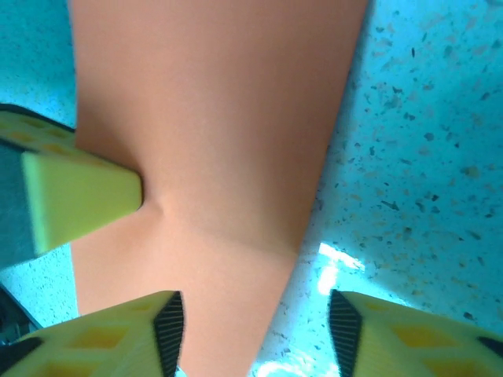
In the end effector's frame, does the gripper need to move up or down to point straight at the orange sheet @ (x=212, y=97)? up
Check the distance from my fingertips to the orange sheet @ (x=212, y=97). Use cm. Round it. 7
